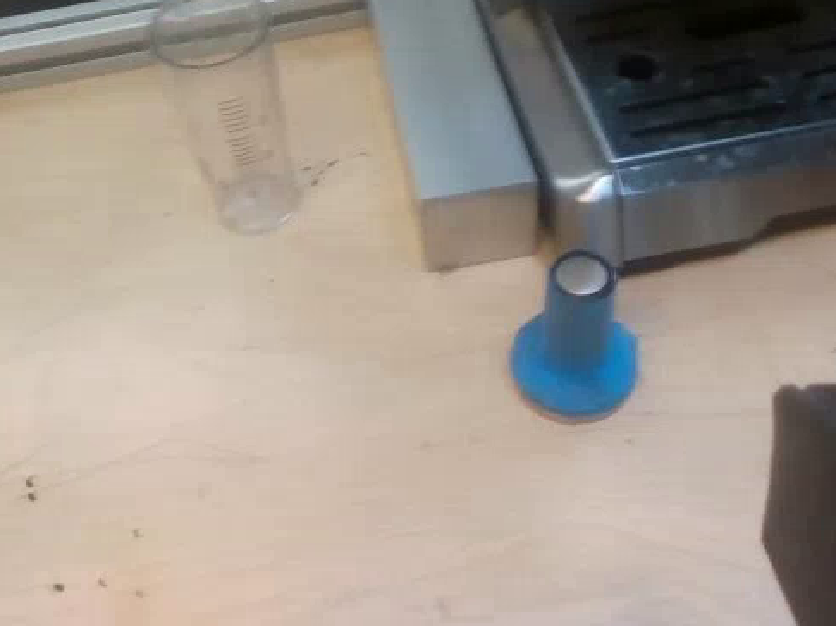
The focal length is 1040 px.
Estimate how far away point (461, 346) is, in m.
0.453
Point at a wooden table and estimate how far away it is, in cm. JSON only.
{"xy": [181, 454], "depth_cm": 43.6}
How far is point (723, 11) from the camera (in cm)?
48.7
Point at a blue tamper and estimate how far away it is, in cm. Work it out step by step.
Location: (577, 356)
Edge pixels: (537, 315), (636, 367)
Size in the image = sqrt((636 - 537)^2 + (367 - 315)^2) = 112 px
Physical size: about 4.7 cm
Depth = focal length * physical size / size in the image = 1040 * 4.7 / 112 = 43.6 cm
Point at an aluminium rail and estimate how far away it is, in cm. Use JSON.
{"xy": [7, 42], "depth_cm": 59.4}
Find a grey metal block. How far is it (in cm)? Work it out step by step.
Location: (432, 59)
Edge pixels: (378, 39), (476, 17)
Size in the image = sqrt((476 - 378)^2 + (39 - 17)^2) = 100 px
Physical size: about 4.9 cm
Depth = focal length * physical size / size in the image = 1040 * 4.9 / 100 = 51.0 cm
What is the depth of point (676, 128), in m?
0.443
